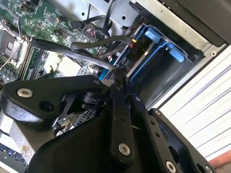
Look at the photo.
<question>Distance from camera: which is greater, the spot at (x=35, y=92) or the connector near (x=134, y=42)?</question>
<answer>The connector near (x=134, y=42)</answer>
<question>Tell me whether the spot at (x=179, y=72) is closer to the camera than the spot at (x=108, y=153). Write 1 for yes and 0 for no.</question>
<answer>0</answer>
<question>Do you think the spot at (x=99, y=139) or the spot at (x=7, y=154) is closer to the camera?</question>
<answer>The spot at (x=99, y=139)</answer>
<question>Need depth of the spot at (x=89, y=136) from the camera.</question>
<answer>About 71 millimeters</answer>
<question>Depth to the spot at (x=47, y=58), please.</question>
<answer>About 342 millimeters</answer>
